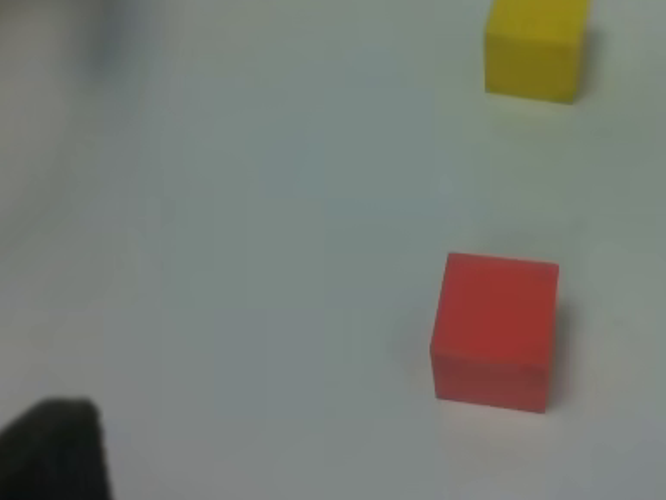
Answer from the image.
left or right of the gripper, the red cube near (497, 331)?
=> right
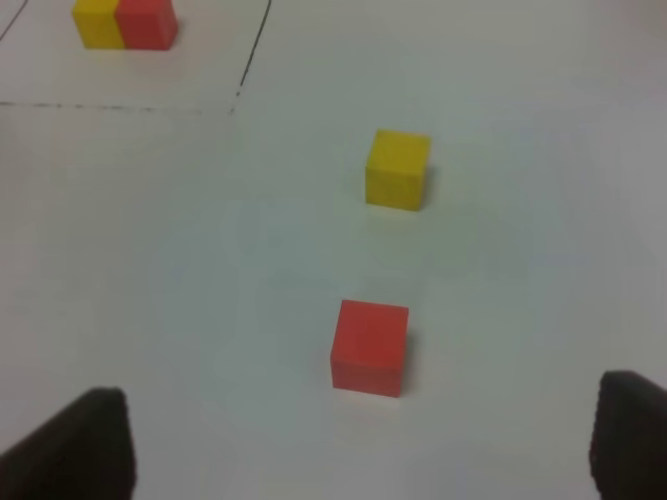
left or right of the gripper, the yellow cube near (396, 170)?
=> right
